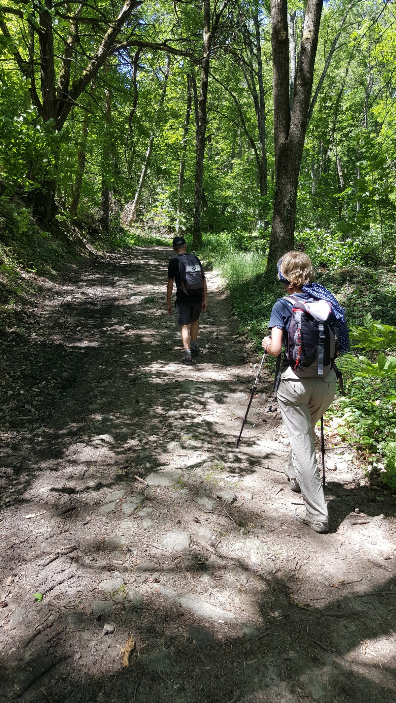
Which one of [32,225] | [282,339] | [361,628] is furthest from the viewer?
[32,225]

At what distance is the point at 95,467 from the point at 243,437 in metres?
1.62

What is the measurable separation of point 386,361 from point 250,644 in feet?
6.29

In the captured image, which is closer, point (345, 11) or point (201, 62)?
point (201, 62)

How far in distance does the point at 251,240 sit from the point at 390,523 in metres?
14.5

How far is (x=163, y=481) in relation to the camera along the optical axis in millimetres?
3363

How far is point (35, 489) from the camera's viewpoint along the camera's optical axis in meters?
3.23

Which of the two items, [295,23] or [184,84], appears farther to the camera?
[184,84]

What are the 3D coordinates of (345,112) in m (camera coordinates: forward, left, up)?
(13.65, -5.46, 8.90)

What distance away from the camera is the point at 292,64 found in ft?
47.6

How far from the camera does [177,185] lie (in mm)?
25234

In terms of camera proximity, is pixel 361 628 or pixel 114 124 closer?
pixel 361 628

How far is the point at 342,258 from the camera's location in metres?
8.26

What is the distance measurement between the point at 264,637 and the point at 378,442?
2103 millimetres

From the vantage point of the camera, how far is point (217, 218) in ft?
76.9

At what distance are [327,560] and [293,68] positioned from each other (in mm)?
16953

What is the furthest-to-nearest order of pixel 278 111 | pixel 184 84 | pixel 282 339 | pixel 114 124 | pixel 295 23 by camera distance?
pixel 184 84 > pixel 295 23 > pixel 114 124 > pixel 278 111 > pixel 282 339

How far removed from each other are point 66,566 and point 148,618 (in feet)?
2.22

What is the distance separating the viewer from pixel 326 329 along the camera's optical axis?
2.57 metres

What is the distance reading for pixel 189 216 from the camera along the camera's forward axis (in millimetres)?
26828

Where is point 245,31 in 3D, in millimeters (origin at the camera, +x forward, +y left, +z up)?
(12805, -1639, 11170)

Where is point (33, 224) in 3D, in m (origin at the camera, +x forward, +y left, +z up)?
(10.32, 4.62, 3.58)

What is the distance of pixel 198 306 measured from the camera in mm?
5902
